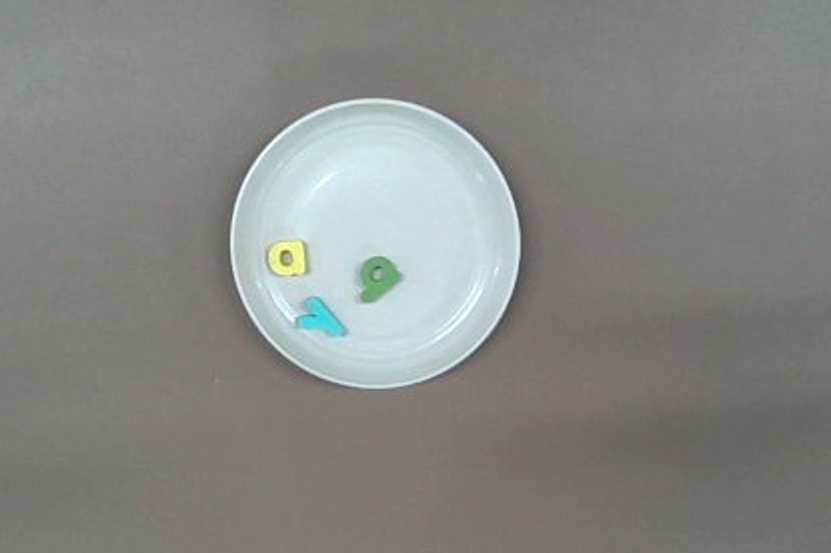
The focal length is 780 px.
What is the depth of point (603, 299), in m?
0.56
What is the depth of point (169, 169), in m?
0.54
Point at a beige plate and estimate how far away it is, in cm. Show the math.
Position in the image: (403, 171)
Opposite edges: (230, 260), (519, 228)
Size in pixels = √((519 − 230)² + (260 − 228)²) = 291 px
Actual size ≈ 19.9 cm
Depth = focal length × actual size ÷ size in pixels = 780 × 19.9 ÷ 291 = 53.3 cm
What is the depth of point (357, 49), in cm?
52.1
